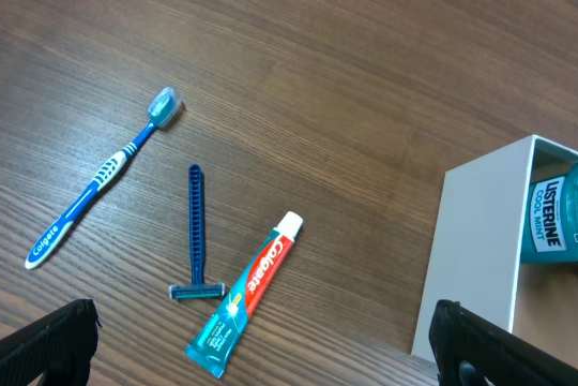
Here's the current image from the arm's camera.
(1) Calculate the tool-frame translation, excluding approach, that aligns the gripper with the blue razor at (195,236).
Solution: left: 5.9 centimeters and down: 9.0 centimeters
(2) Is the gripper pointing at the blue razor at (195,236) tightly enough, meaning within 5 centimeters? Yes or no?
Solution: no
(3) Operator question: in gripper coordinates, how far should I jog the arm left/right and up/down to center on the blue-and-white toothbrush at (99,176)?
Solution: left: 13.8 centimeters and down: 4.1 centimeters
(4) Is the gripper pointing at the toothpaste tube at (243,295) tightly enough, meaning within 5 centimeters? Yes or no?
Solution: no
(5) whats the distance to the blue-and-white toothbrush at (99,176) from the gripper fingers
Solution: about 24.1 centimeters
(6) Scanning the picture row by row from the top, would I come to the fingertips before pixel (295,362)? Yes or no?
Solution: yes
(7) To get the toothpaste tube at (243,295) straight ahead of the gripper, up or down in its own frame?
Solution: down
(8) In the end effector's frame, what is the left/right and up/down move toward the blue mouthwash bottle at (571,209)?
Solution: right: 21.7 centimeters and down: 4.5 centimeters
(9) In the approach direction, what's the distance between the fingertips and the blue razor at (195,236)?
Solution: about 17.8 centimeters
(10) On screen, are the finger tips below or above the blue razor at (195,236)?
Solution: below
